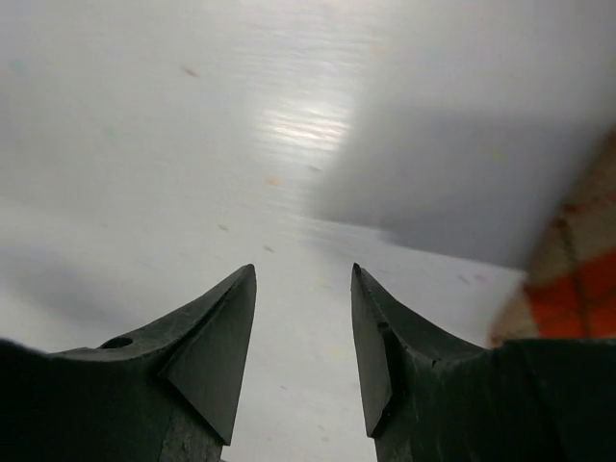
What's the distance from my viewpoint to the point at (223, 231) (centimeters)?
19.6 cm
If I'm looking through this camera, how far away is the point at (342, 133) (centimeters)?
14.4 cm
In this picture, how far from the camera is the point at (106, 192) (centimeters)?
21.3 cm
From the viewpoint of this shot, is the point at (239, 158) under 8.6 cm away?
no
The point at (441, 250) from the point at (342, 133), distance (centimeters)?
6.3 cm
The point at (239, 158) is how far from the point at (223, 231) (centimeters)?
4.5 cm
